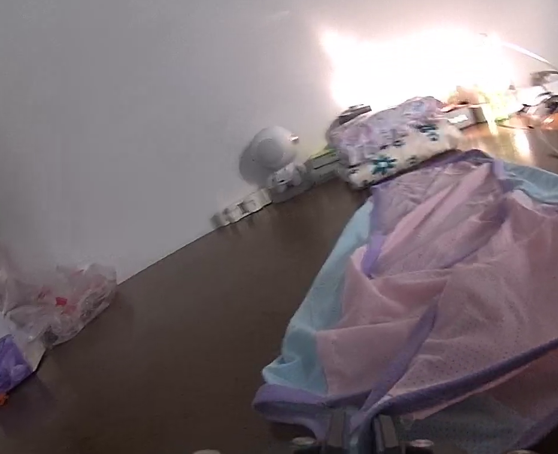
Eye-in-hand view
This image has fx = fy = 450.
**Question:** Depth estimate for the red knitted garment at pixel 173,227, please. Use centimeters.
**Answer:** no red knitted garment visible

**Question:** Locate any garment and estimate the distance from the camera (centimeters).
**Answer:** 490,292, 18.6 cm

